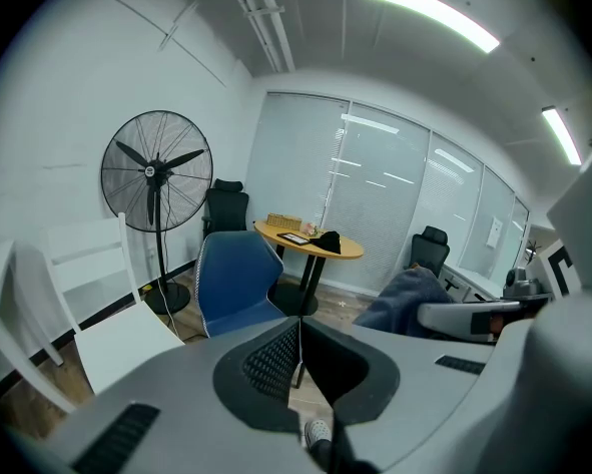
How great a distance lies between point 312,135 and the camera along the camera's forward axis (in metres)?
1.607

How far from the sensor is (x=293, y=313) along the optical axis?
4.273ft

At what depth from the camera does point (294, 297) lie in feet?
5.047

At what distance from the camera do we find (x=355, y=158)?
159.2 cm

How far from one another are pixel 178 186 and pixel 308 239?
3.103ft

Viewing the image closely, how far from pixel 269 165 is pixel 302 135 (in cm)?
52.8

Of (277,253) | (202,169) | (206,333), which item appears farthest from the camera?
(277,253)

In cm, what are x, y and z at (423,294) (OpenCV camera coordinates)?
(14.0, 6.2, 13.1)

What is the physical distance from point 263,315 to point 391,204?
177.9cm

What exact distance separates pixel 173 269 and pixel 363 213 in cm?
219.7

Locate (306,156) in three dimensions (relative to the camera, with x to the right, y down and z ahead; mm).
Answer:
(116, -944, 1669)

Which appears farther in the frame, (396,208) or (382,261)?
(382,261)

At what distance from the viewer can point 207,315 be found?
1.788ft

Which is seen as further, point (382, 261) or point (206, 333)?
point (382, 261)

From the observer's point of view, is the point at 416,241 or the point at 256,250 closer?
the point at 256,250

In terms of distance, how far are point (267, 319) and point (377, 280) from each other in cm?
168.0

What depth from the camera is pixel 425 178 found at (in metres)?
1.479

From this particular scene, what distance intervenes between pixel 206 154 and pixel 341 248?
1.113 m

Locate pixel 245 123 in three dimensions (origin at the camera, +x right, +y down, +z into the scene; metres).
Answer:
(-0.643, -1.467, 1.657)

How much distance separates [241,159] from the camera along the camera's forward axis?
1.774 m

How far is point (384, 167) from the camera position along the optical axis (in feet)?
5.101

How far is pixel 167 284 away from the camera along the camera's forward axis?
1.128m

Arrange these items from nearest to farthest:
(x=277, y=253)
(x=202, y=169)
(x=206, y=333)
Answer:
(x=206, y=333) < (x=202, y=169) < (x=277, y=253)
